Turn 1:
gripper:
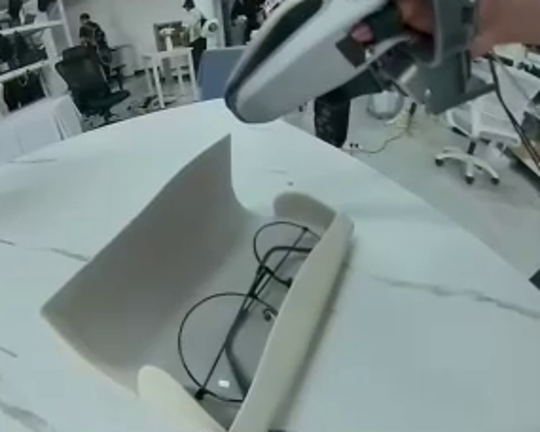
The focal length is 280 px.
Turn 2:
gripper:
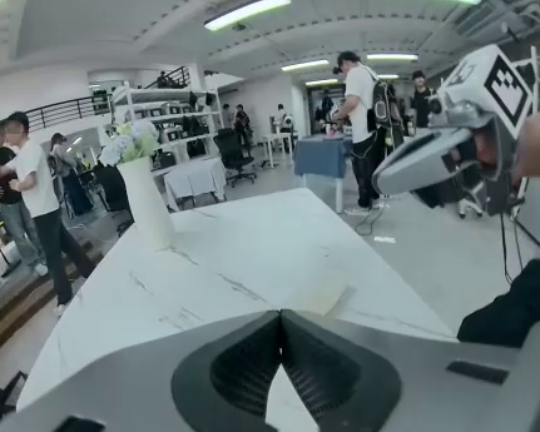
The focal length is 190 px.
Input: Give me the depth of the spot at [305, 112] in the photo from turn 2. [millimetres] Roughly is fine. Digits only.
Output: 4907
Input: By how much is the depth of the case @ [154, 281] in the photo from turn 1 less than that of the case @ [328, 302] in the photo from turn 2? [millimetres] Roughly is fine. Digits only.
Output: 111
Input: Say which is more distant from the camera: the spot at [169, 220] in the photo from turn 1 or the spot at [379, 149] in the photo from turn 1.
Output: spot at [379, 149] in the photo from turn 1
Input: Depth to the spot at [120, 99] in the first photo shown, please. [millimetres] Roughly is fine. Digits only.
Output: 3041
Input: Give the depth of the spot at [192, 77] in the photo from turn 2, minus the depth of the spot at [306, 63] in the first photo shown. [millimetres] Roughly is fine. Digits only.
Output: 3297
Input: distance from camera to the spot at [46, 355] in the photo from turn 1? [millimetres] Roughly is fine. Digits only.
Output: 123
